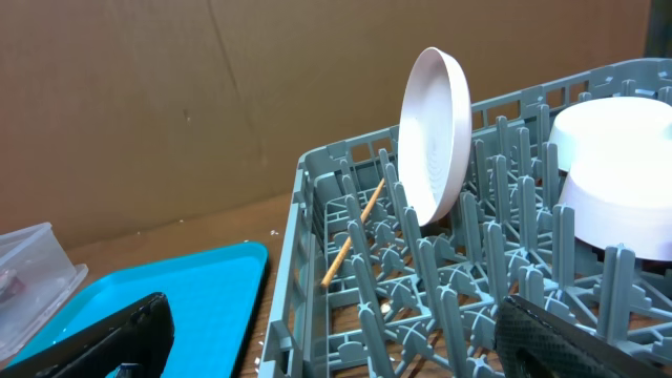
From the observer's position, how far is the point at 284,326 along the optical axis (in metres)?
0.219

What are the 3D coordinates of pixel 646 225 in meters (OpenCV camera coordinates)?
(0.219, 0.026, 0.236)

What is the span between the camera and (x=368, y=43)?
0.540 meters

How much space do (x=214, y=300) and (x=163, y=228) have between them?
0.335 metres

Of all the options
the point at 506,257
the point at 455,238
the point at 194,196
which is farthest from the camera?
the point at 194,196

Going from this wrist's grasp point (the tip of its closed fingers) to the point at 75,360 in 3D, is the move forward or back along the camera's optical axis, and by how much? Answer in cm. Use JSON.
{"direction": "back", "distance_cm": 3.4}

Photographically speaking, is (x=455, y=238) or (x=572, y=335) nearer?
(x=572, y=335)

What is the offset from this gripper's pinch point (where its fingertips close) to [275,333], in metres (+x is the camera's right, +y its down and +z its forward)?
(-0.036, 0.058, 0.122)

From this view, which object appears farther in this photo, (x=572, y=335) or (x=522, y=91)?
(x=522, y=91)

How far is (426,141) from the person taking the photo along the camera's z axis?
407mm

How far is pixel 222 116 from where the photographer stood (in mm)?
593

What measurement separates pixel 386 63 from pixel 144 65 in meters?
0.399

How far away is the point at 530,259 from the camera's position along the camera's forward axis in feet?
1.060

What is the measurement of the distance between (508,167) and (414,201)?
0.168m

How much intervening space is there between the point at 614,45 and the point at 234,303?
0.694 metres

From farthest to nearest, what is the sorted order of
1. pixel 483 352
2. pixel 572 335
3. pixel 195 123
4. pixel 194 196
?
pixel 194 196 > pixel 195 123 > pixel 483 352 > pixel 572 335

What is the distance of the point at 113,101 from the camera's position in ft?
1.916

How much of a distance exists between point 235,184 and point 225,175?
0.025 m

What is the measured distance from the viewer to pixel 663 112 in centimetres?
32.4

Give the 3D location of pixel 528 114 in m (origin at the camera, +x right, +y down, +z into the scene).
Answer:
(0.275, -0.102, 0.477)

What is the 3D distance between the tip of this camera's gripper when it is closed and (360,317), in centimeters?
12.8

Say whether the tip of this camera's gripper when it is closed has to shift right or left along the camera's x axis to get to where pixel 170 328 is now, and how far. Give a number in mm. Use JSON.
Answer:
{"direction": "left", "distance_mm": 46}

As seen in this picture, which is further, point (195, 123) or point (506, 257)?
point (195, 123)

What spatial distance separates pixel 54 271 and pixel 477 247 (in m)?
0.627

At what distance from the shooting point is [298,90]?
57.3 centimetres

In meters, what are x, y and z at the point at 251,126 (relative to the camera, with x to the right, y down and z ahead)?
(-0.144, -0.107, 0.600)

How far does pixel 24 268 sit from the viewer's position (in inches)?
19.31
